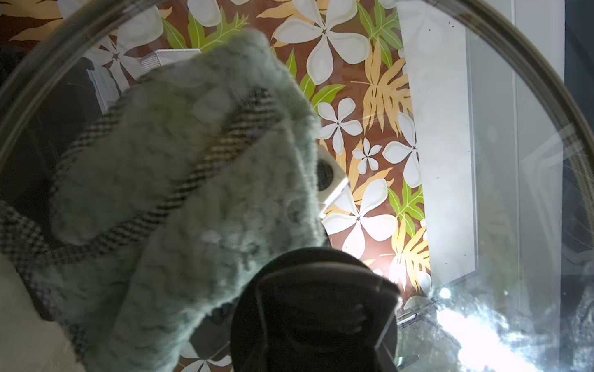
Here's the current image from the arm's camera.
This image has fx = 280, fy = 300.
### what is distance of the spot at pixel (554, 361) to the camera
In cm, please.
Estimated at 12.4 cm.

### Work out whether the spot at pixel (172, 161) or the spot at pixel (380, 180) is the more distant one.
The spot at pixel (380, 180) lies farther out.

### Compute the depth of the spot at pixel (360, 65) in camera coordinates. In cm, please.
It's about 79.0 cm away.

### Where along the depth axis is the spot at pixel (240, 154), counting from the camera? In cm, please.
About 10.8 cm.

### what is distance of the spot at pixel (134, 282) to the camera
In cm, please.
Somewhere near 11.2 cm.

